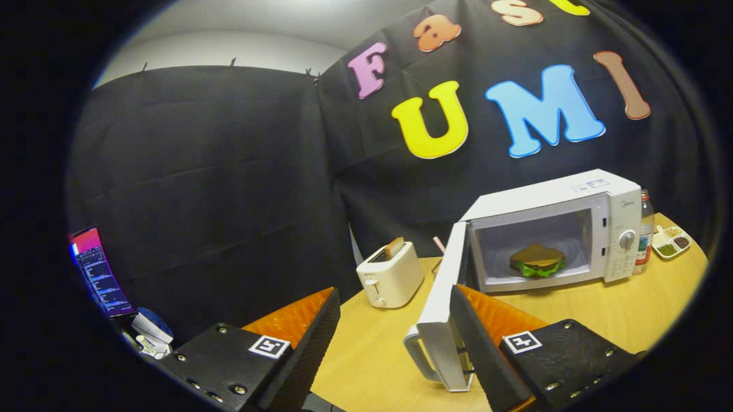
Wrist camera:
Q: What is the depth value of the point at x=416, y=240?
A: The point at x=416, y=240 sits about 97.4 centimeters away.
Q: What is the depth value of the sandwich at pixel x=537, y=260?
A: The sandwich at pixel x=537, y=260 sits about 38.9 centimeters away.
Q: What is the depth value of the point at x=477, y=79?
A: The point at x=477, y=79 sits about 62.8 centimeters away.
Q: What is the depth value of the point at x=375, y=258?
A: The point at x=375, y=258 sits about 62.6 centimeters away.
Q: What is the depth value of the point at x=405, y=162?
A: The point at x=405, y=162 sits about 92.1 centimeters away.
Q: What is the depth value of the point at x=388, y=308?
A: The point at x=388, y=308 sits about 59.2 centimeters away.
